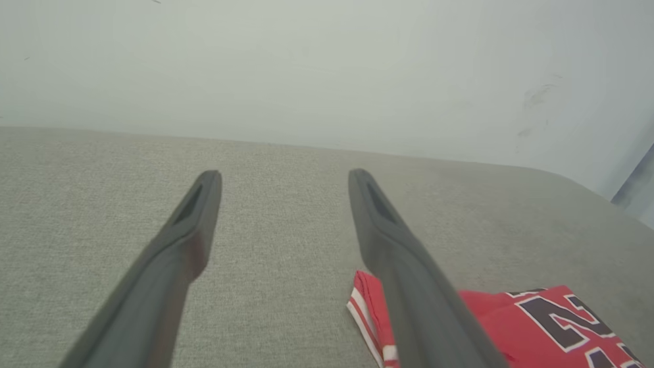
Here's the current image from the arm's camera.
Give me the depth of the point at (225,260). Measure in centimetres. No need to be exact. 26 centimetres
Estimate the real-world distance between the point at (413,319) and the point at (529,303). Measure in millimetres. 274 millimetres
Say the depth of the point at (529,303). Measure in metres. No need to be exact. 0.28 metres
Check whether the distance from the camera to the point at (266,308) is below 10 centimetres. No
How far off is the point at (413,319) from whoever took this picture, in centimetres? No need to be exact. 7 centimetres
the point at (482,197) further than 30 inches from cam No
